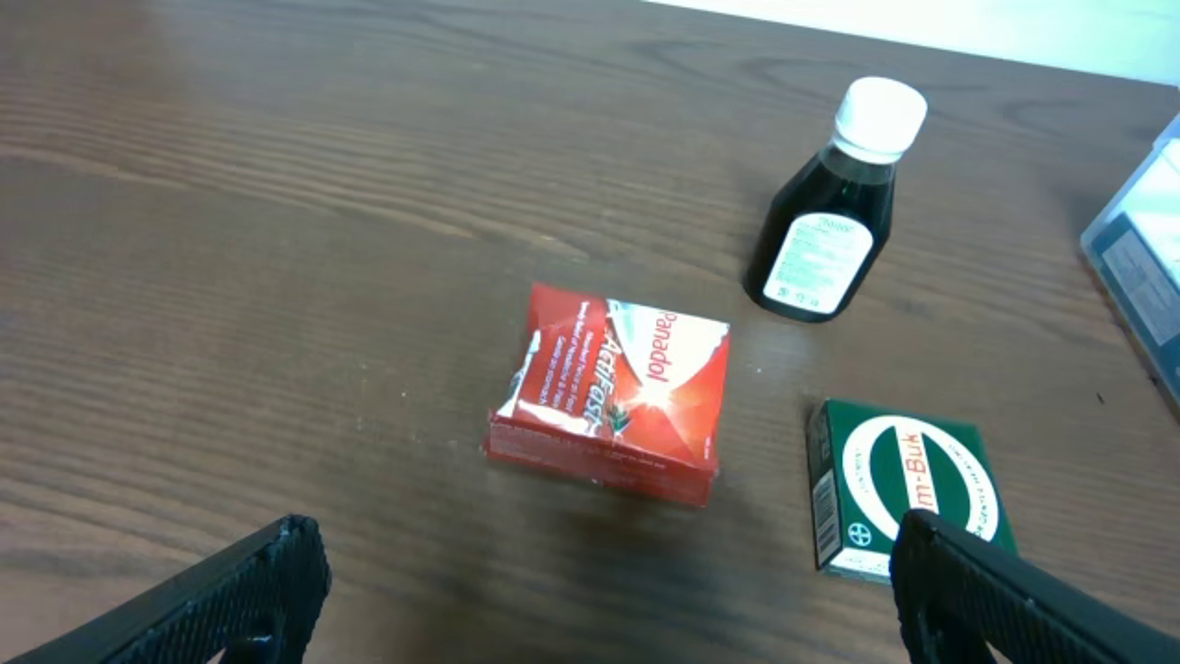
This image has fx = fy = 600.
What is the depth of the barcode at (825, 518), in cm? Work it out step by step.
Physical size ≈ 2.8 cm
Endpoints: (822, 479), (829, 556)
Size in the image = sqrt((829 - 822)^2 + (556 - 479)^2) = 77 px
Distance from the camera = focal length * physical size / size in the image = 600 * 2.8 / 77 = 21.8 cm
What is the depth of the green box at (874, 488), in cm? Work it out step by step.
Physical size ≈ 6.4 cm
Endpoints: (812, 494), (991, 478)
Size in the image = sqrt((991 - 812)^2 + (494 - 478)^2) = 180 px
Distance from the camera = focal length * physical size / size in the image = 600 * 6.4 / 180 = 21.3 cm
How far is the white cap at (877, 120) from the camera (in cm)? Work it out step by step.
Physical size ≈ 3.3 cm
Endpoints: (859, 158), (897, 82)
Size in the image = sqrt((897 - 859)^2 + (158 - 82)^2) = 85 px
Distance from the camera = focal length * physical size / size in the image = 600 * 3.3 / 85 = 23.3 cm
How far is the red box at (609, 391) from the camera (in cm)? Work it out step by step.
Physical size ≈ 7.6 cm
Endpoints: (518, 371), (717, 416)
Size in the image = sqrt((717 - 518)^2 + (416 - 371)^2) = 204 px
Distance from the camera = focal length * physical size / size in the image = 600 * 7.6 / 204 = 22.4 cm
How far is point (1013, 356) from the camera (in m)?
0.297
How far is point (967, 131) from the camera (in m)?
0.439
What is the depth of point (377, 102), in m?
0.392
